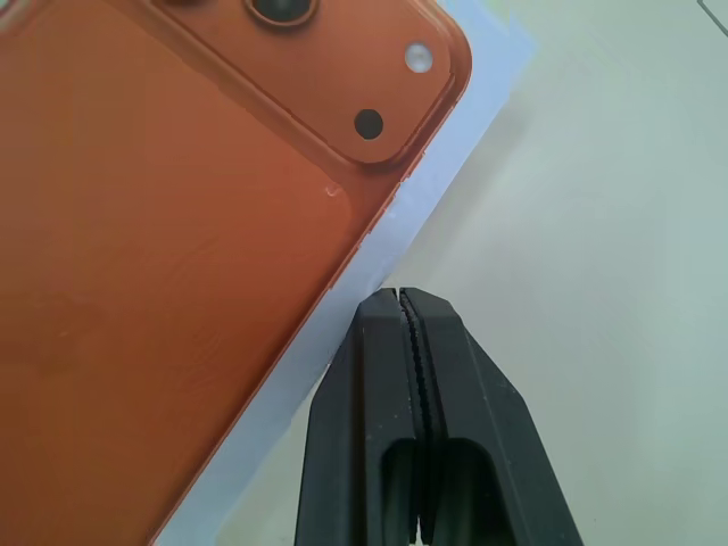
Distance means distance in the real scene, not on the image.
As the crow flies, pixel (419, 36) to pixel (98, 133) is 7 centimeters.
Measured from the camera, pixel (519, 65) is 11 centimeters away.
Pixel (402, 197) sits 10 centimeters from the camera.
